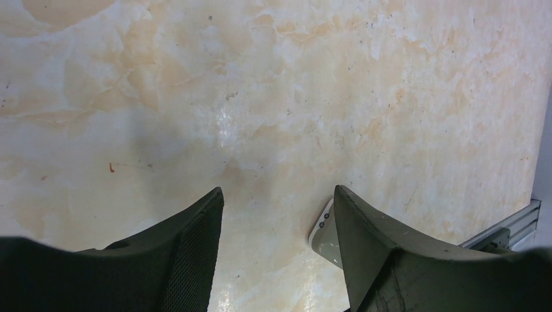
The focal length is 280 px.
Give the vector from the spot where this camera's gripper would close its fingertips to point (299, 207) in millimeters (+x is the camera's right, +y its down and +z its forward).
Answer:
(15, 20, 68)

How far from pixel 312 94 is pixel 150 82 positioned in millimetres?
111

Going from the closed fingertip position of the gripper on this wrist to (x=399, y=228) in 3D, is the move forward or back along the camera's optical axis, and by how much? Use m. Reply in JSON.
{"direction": "back", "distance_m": 0.057}

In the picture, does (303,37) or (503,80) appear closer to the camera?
(303,37)

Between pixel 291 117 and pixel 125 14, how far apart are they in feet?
0.374

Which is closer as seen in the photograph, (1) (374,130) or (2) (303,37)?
(2) (303,37)

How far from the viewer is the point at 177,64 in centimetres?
15.1

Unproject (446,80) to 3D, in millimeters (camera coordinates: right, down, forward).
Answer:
(189, -87, 318)

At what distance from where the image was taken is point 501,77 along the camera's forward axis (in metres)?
0.407

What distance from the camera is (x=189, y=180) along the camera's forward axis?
165 mm

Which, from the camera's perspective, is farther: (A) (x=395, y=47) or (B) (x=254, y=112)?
(A) (x=395, y=47)

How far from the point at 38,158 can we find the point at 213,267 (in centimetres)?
9.2

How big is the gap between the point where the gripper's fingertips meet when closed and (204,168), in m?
0.051

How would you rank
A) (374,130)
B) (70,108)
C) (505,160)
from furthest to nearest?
(505,160) > (374,130) > (70,108)

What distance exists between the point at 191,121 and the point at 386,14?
195 millimetres

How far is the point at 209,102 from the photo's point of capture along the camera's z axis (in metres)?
0.165

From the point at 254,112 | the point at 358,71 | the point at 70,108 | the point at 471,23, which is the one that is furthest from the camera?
the point at 471,23

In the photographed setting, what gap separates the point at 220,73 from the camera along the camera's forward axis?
0.544ft

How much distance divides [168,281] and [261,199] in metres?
0.127

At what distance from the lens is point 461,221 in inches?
15.87

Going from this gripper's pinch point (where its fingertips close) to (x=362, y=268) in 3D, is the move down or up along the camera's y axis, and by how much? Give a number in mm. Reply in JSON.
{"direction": "down", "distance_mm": 21}

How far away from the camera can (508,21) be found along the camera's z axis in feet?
1.288

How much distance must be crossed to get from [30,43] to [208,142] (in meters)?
0.089

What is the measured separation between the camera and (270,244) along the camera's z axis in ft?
0.678

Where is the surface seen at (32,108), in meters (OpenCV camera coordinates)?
(-0.107, -0.021, 0.120)

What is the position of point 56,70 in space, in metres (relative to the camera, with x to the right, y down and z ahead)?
(-0.099, -0.038, 0.123)

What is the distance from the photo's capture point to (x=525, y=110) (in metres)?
0.494
